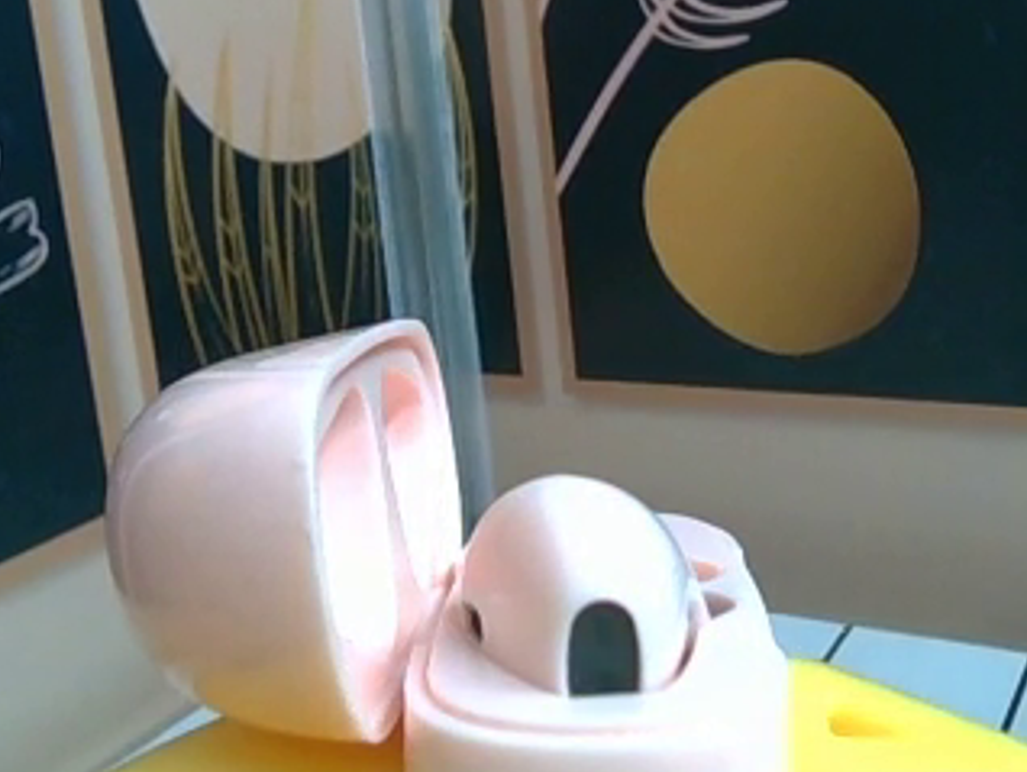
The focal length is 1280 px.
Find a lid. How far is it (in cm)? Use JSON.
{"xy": [282, 495], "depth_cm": 7.0}
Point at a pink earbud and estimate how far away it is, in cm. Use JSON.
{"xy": [576, 589], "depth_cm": 6.6}
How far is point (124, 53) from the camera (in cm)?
68.4
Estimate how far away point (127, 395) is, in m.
0.688
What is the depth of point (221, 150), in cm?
74.8
